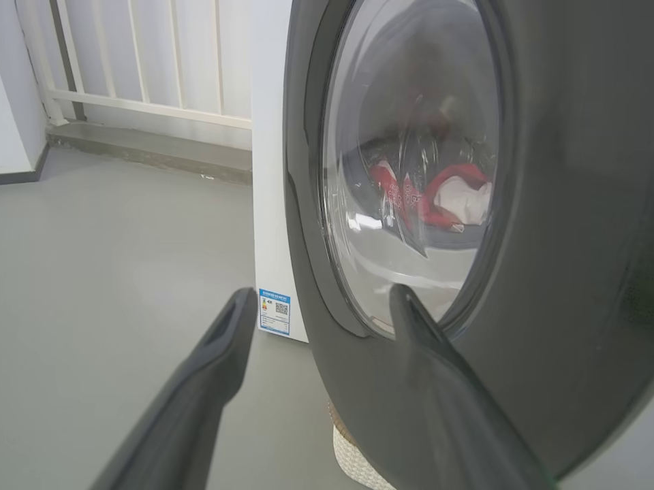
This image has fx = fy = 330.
<question>Depth to the white railing @ (136, 62), please. [cm]</question>
<answer>126.9 cm</answer>
<question>How far is the white railing @ (136, 62) located from pixel (133, 202) in cm?</question>
<answer>54.0 cm</answer>
<question>Less than 290 cm from the camera: is that where pixel (133, 202) is? (yes/no)</question>
<answer>Yes</answer>
<question>Compute the norm of the vector from pixel (315, 390) to pixel (154, 255). [cm]</question>
<answer>63.3 cm</answer>
<question>Next, the distance between pixel (227, 175) and pixel (184, 297). [cm]</question>
<answer>64.4 cm</answer>
<question>Where along the depth axis is pixel (315, 390), counting from the camera in cm?</question>
<answer>63.9 cm</answer>
<question>Distance to pixel (135, 164) exceeds distance to pixel (154, 255) by how much in cm?</question>
<answer>53.9 cm</answer>
